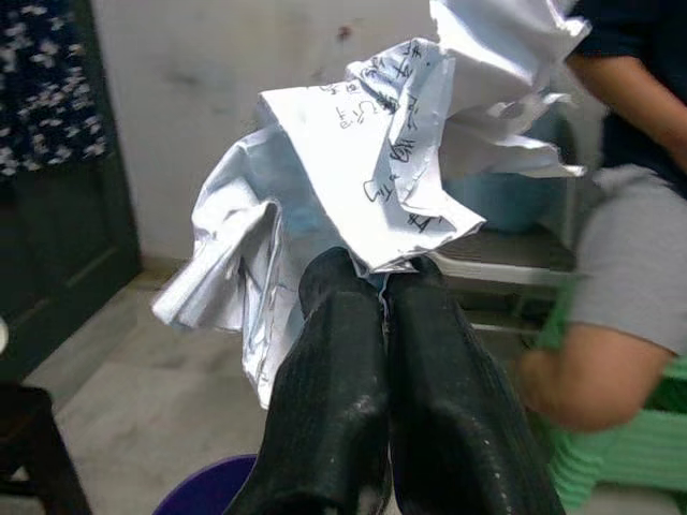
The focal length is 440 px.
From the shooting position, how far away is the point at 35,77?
100.3 cm

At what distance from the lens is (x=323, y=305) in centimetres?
7.5

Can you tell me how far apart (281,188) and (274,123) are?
0.017 meters

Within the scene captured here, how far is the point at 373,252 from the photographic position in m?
0.084

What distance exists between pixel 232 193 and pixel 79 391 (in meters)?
1.197

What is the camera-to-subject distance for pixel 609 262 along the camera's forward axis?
0.630m

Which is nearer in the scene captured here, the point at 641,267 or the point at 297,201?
the point at 297,201

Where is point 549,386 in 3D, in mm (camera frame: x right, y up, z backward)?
(297, -190, -631)

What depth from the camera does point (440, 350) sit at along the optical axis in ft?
0.211

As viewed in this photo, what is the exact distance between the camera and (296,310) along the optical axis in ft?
0.394

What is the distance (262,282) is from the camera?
12.2cm

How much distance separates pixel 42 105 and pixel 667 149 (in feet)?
4.124

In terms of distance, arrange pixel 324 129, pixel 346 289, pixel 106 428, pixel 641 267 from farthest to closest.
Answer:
pixel 106 428, pixel 641 267, pixel 324 129, pixel 346 289

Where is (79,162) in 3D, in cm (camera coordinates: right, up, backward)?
(-67.7, 23.8, -113.0)

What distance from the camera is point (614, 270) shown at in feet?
2.026

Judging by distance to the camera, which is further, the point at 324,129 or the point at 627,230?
the point at 627,230

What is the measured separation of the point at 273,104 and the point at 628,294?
25.06 inches

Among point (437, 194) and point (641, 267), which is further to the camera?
point (641, 267)

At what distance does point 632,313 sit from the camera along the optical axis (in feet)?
1.905

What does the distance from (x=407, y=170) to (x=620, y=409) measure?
0.628 meters

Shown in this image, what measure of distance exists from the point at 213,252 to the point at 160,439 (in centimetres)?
101.9

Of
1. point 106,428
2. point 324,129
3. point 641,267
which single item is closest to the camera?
point 324,129

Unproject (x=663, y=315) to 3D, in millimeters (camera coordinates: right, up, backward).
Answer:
(419, -80, -571)
